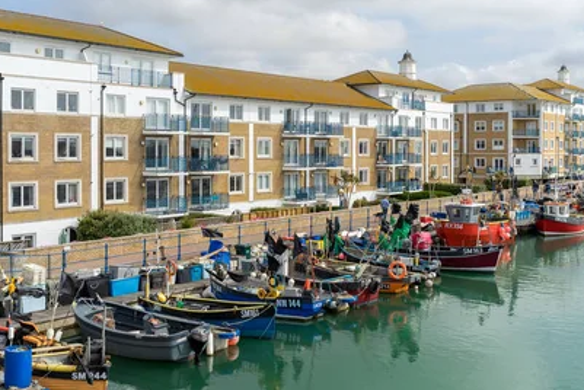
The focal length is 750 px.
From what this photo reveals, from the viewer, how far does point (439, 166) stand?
76.4 metres

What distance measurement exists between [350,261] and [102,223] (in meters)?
13.0

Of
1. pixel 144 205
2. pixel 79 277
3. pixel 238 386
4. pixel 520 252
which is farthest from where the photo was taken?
pixel 520 252

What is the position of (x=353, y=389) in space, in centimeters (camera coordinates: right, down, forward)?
(191, 607, 2345)

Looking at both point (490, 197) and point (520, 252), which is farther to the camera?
point (490, 197)

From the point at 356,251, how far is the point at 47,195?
16.8 metres

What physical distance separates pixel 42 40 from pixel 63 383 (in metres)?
24.0

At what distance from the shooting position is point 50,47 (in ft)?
131

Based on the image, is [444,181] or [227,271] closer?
[227,271]

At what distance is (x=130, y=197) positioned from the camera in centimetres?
4308

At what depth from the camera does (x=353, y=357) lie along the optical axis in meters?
27.0

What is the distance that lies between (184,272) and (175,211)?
38.6 feet

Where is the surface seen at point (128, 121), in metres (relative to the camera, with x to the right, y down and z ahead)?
(-9.38, -4.23, 43.04)

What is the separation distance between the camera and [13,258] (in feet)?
98.6

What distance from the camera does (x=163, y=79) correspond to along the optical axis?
4554 centimetres

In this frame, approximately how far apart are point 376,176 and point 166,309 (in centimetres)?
4026

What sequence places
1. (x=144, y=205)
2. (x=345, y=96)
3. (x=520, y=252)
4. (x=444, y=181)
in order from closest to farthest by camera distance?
1. (x=144, y=205)
2. (x=520, y=252)
3. (x=345, y=96)
4. (x=444, y=181)

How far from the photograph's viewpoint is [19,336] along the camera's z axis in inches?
890

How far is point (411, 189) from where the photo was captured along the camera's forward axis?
2701 inches

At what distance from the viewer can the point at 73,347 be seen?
2152 centimetres

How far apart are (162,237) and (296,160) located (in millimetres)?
20880

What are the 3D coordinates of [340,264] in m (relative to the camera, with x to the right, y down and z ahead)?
(2.42, 3.48, 37.81)

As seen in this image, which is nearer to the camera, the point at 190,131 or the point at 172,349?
the point at 172,349
